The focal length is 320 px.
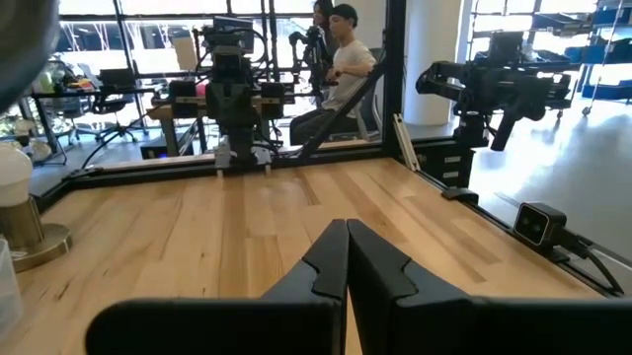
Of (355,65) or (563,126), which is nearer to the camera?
(355,65)

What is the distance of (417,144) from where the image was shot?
2.725 ft

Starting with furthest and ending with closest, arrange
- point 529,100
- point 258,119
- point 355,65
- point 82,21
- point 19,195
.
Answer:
point 82,21 → point 355,65 → point 529,100 → point 258,119 → point 19,195

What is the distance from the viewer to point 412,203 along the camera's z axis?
0.55 meters

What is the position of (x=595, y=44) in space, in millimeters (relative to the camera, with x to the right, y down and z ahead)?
(3831, -1876, 4367)

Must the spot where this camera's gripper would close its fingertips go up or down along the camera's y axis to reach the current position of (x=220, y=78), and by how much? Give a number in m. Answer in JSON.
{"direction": "up", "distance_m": 0.193}

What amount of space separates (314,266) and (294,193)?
0.54 m

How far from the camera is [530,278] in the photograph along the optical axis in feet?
1.19

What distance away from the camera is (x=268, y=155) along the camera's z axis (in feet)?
2.44

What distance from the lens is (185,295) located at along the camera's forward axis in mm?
357

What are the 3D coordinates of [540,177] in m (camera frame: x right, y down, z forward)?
(2.007, -0.033, 2.859)

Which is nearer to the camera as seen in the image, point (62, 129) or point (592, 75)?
point (62, 129)

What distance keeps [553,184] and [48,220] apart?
326.8 cm

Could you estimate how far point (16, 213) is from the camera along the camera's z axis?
411mm

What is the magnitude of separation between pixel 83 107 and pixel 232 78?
4.14 metres

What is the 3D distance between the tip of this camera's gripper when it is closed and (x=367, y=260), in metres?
0.03

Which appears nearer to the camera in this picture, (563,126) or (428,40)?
(428,40)

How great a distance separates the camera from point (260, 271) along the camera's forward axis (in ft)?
1.29

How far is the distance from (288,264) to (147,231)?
0.811 ft

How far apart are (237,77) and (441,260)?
42.9cm

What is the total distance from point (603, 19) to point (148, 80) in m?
5.92

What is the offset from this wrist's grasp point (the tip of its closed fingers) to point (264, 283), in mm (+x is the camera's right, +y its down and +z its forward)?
(-73, 101, 263)

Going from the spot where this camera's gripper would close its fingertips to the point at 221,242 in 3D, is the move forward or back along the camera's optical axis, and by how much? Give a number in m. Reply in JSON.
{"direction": "forward", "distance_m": 0.350}

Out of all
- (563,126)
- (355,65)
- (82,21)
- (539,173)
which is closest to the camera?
(355,65)

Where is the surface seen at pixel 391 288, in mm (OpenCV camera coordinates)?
(14, 21, 62)

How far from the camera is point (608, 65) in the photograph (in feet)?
14.30

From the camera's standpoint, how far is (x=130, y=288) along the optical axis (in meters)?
0.37
